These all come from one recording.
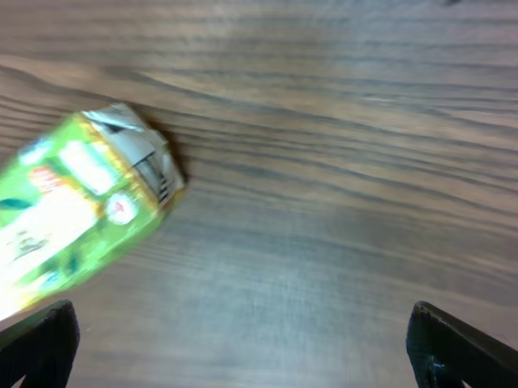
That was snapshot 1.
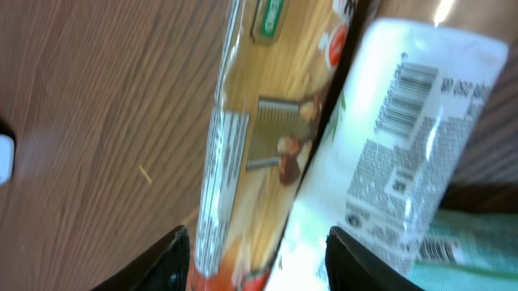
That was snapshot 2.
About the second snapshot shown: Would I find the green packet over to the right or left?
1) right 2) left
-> 1
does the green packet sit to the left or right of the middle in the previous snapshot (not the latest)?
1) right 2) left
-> 2
